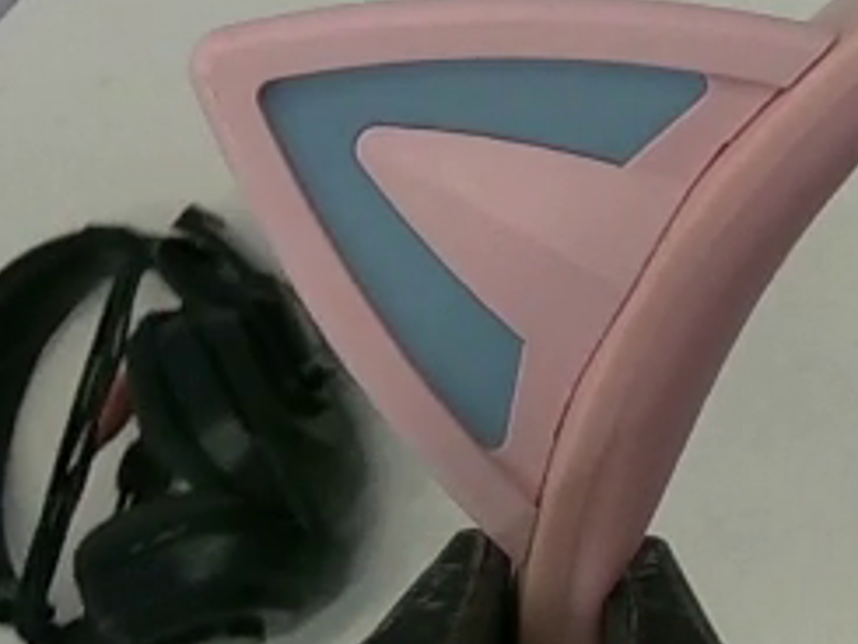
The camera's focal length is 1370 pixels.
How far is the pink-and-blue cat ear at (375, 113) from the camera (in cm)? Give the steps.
Real span: about 4.0 cm
Edge pixels: (236, 29), (634, 271)
Apparent span = sqrt((634 - 236)^2 + (271 - 29)^2) = 466 px
Distance from the camera = focal length * real span / apparent span = 1370 * 4.0 / 466 = 11.8 cm
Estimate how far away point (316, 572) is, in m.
0.450
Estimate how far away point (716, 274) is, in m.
0.119
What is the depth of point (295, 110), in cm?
11.8
